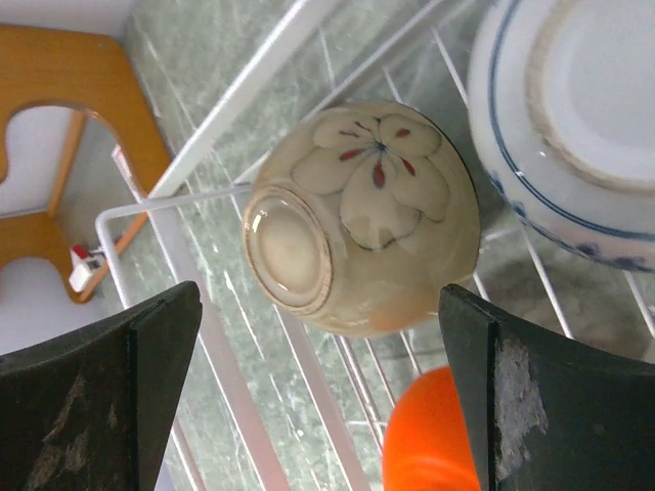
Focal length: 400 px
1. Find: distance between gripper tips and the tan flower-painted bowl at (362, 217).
0.03 metres
